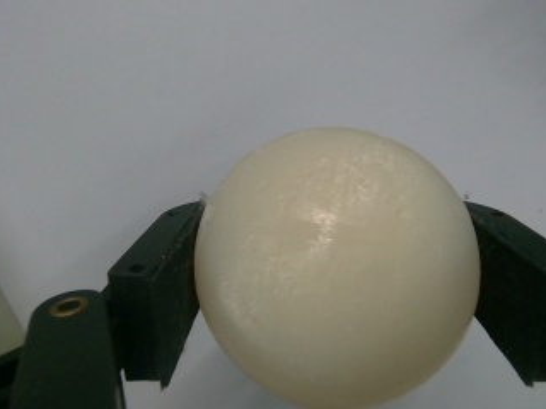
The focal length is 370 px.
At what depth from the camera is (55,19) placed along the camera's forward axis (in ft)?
0.861

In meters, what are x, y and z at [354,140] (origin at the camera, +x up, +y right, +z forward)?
(0.015, 0.018, 0.084)

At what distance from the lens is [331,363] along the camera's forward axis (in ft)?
0.221

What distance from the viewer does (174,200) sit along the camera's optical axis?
0.191m

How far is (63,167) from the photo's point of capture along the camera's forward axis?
0.663ft

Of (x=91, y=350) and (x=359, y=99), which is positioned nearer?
(x=91, y=350)

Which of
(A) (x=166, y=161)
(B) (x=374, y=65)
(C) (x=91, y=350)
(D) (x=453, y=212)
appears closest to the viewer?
(C) (x=91, y=350)

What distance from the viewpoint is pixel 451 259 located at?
0.073m

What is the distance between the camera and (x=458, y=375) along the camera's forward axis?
0.483 feet

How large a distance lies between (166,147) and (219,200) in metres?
0.134

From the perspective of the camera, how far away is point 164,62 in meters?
0.240

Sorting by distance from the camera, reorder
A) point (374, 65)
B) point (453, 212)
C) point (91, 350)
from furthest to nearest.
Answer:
point (374, 65) > point (453, 212) > point (91, 350)

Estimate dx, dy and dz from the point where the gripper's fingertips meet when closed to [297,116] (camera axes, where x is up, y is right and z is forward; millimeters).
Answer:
(59, 0, 102)

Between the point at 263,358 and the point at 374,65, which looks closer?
the point at 263,358

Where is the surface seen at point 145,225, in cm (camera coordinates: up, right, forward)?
(-1.0, -6.2, 18.4)

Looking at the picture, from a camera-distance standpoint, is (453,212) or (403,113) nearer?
(453,212)

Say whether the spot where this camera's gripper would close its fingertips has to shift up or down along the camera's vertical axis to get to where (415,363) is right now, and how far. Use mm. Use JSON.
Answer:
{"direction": "down", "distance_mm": 23}

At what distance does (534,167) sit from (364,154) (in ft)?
0.553

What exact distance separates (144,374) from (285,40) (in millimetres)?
230

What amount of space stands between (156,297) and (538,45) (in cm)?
29.7

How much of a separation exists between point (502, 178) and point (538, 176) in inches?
0.80

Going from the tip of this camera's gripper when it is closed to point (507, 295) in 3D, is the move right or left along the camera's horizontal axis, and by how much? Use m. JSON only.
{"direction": "right", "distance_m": 0.034}

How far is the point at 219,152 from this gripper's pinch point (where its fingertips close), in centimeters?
10.8

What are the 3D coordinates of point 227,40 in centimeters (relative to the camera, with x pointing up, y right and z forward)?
(11.0, -3.0, 24.9)

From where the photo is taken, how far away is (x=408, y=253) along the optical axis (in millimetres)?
71

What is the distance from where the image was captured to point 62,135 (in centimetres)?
21.3
